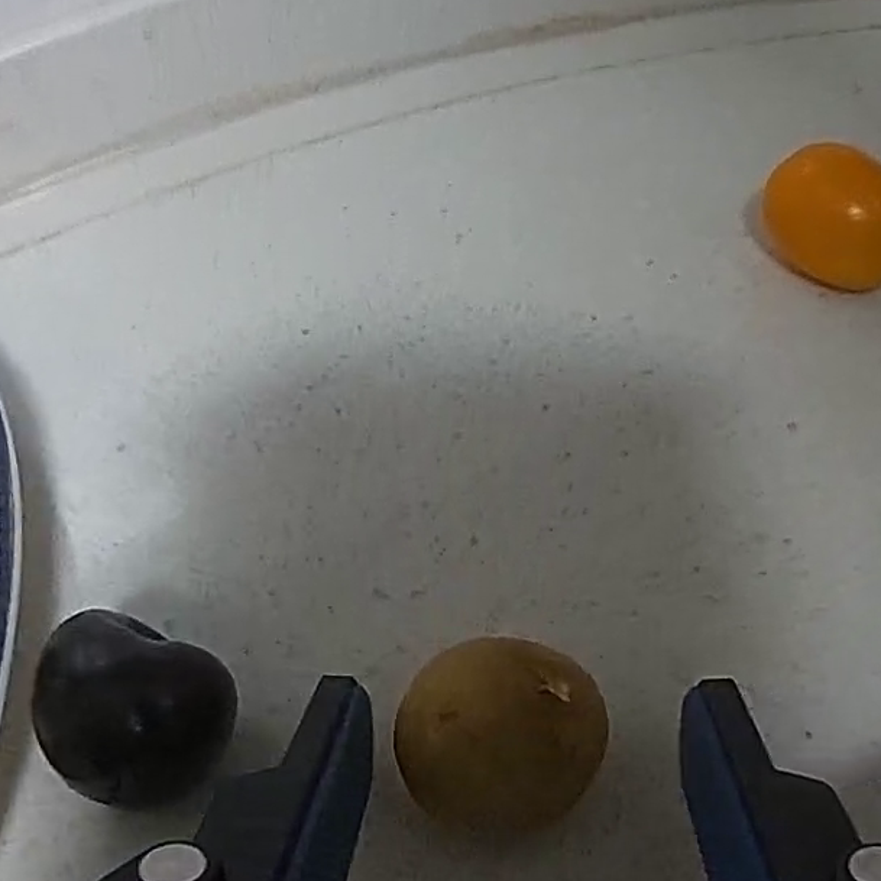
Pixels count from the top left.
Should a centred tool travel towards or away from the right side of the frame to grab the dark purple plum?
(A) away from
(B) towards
A

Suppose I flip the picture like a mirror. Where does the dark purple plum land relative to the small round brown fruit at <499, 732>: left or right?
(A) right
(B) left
A

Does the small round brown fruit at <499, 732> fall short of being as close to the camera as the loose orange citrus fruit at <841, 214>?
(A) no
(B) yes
A

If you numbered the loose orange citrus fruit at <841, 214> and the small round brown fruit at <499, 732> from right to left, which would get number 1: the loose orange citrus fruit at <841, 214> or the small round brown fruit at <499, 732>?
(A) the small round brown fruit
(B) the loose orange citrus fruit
B

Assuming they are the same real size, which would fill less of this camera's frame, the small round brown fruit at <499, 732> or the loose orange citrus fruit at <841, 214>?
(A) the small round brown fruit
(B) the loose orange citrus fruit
B

